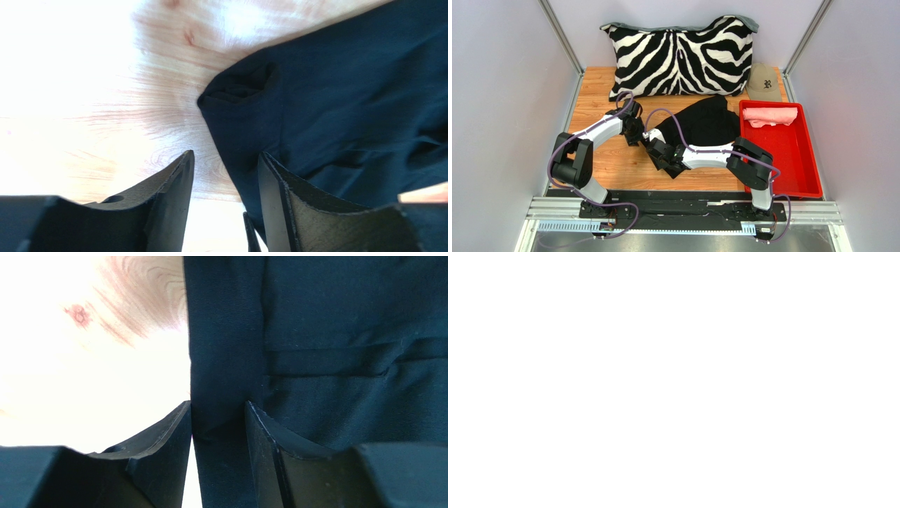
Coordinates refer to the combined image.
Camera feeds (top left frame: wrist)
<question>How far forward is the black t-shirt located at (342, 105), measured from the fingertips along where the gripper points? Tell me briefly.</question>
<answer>0.05 m along the approach axis.</answer>
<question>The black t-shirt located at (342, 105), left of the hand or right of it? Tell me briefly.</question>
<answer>Should be right.</answer>
